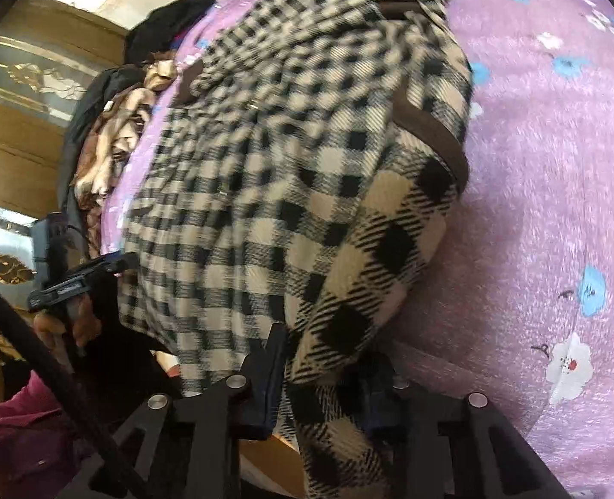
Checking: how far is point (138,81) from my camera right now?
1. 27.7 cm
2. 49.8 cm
2. 49.8 cm

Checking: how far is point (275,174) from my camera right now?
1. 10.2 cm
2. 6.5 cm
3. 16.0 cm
3. 16.0 cm

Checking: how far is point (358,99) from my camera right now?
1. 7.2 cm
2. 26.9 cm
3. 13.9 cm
3. 13.9 cm

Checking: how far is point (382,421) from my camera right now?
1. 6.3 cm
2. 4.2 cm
1. 6.3 cm

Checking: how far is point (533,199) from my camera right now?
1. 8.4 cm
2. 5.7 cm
1. 8.4 cm

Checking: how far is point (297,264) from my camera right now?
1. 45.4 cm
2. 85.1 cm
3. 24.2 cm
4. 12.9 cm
4. 12.9 cm

